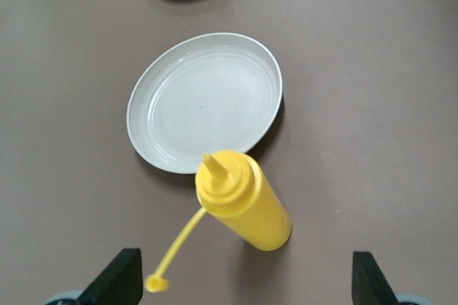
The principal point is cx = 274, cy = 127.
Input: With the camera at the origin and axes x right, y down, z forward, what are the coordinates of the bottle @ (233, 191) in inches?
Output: (-1.1, 1.6, 9.3)
